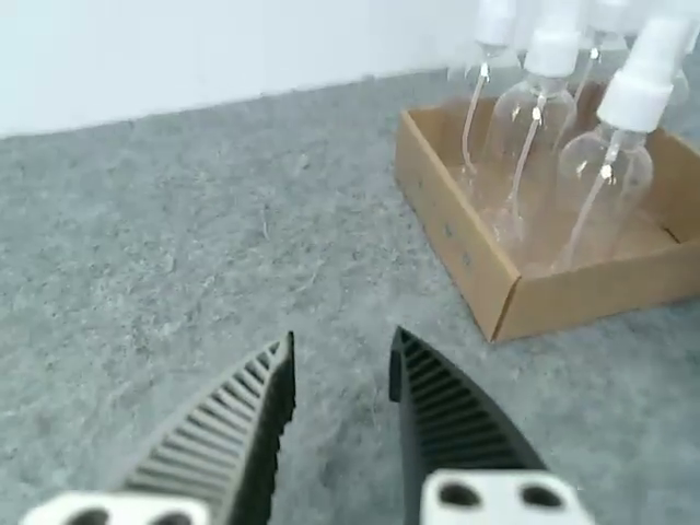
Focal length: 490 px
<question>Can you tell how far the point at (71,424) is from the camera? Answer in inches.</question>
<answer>Approx. 9.7 in</answer>
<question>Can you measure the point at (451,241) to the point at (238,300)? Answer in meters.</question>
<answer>Approx. 0.135 m</answer>
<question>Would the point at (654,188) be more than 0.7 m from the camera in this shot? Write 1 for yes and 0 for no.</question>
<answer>0</answer>
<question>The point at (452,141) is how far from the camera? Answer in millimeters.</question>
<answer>Approx. 366 mm</answer>
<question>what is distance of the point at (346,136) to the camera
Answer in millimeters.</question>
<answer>Approx. 429 mm</answer>
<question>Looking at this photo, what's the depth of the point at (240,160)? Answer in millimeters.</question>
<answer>Approx. 405 mm</answer>
